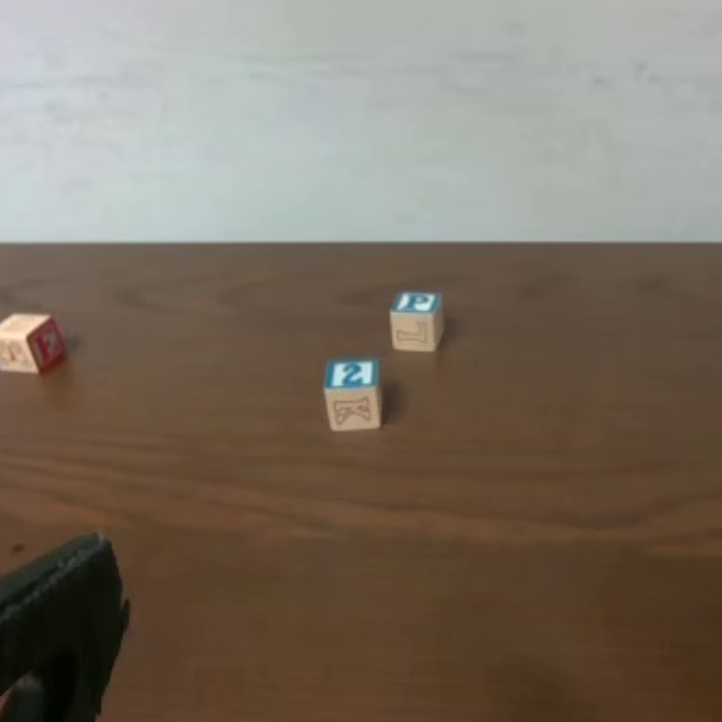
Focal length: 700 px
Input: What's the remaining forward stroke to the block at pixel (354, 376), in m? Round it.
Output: 0.28 m
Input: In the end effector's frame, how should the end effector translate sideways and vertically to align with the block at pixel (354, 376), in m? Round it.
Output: 0.06 m to the left / 0.12 m down
